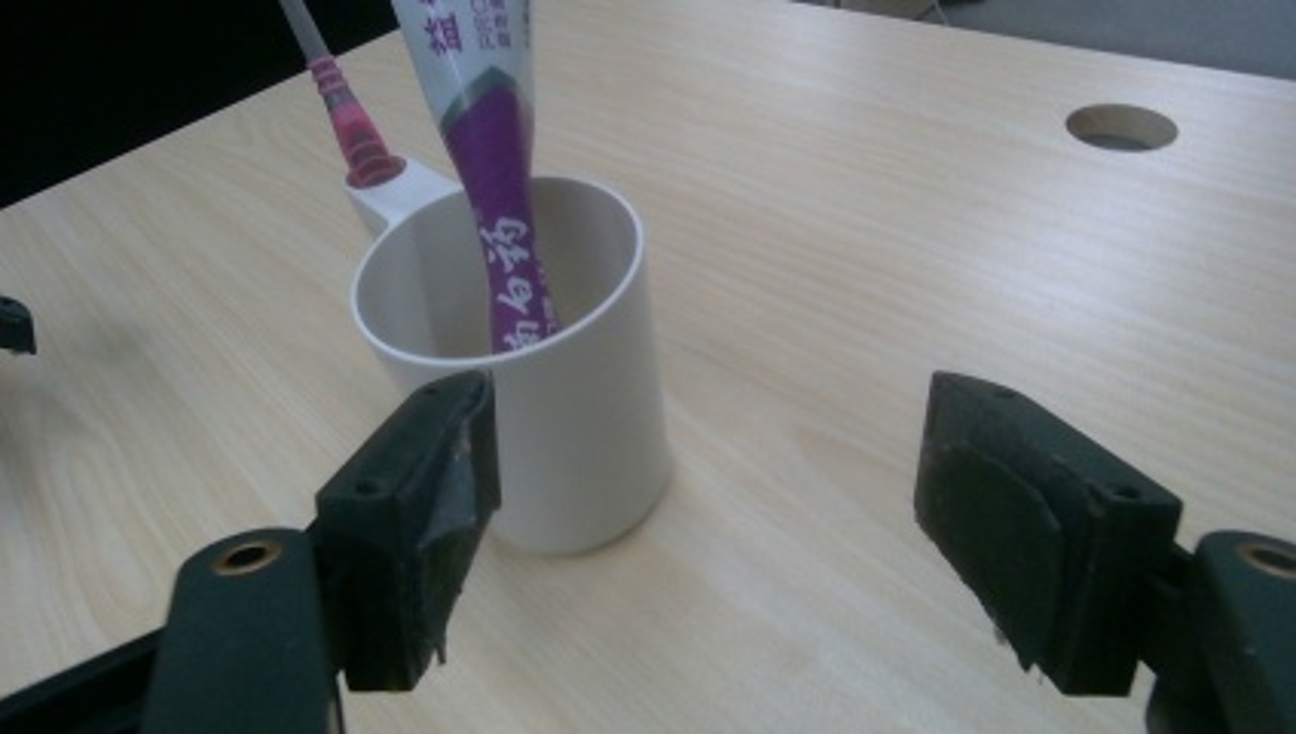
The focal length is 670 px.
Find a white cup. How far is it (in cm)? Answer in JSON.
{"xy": [579, 389], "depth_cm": 16.1}
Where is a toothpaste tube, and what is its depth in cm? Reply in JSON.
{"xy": [466, 35], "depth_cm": 15.2}
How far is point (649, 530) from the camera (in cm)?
22.2
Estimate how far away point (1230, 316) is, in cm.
25.1
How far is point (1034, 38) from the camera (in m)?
1.909
